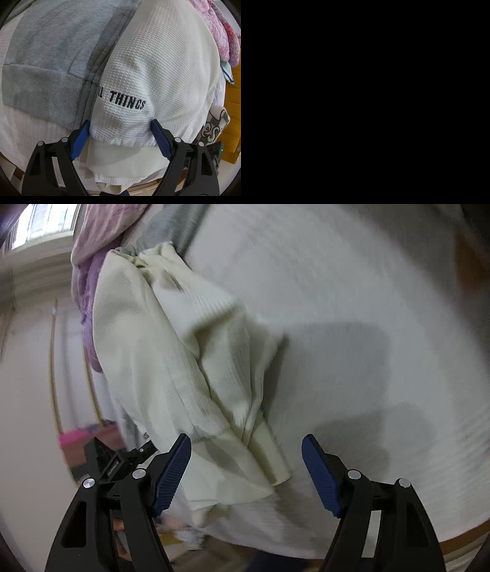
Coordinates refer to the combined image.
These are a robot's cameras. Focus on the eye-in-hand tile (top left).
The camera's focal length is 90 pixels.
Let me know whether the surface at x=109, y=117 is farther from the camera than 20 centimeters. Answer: No.
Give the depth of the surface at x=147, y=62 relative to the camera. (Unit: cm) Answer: 8.0
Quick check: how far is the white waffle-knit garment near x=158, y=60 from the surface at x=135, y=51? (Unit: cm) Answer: 2.4
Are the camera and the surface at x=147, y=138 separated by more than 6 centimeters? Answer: Yes.
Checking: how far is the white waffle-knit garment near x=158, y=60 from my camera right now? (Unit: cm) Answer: 7.8
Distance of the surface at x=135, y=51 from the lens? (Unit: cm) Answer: 7.6
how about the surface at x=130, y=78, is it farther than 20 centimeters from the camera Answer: No.
